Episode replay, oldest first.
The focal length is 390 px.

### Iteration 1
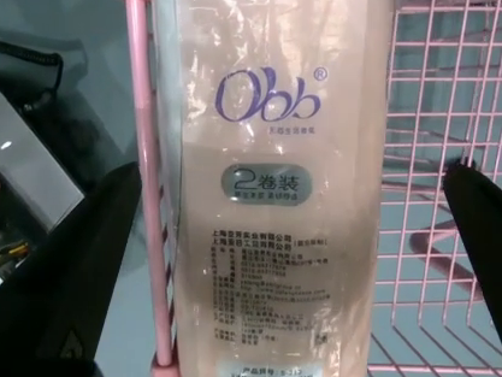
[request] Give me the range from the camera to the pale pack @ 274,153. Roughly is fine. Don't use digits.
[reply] Twelve centimetres
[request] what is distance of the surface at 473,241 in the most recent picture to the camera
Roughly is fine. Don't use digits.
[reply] Eleven centimetres
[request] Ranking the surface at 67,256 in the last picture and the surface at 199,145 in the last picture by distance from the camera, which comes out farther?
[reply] The surface at 199,145 in the last picture

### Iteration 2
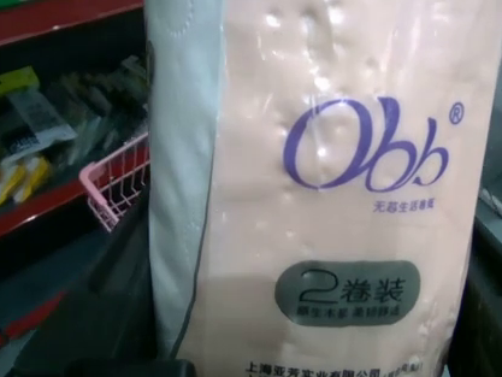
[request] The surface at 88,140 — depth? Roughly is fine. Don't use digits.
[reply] Ninety centimetres
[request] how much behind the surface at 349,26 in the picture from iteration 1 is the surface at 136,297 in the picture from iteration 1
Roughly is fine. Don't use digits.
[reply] Eighty-nine centimetres
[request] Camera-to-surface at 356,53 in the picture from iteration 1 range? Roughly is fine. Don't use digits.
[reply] Twelve centimetres
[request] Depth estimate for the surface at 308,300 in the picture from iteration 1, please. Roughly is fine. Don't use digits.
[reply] Thirteen centimetres
